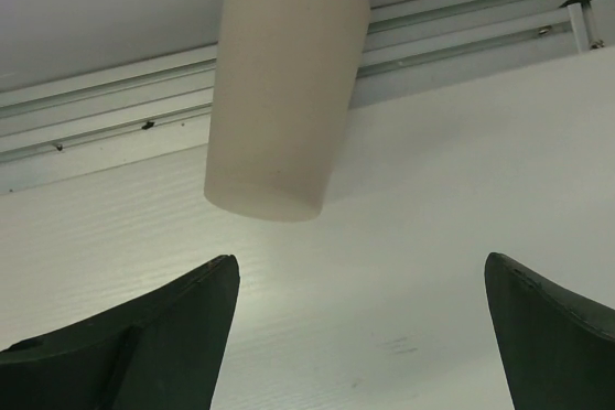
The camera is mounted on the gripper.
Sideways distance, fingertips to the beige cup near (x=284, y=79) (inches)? left: 1.5 in
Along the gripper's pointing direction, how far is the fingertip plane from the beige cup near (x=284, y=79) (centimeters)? approximately 10.9 cm
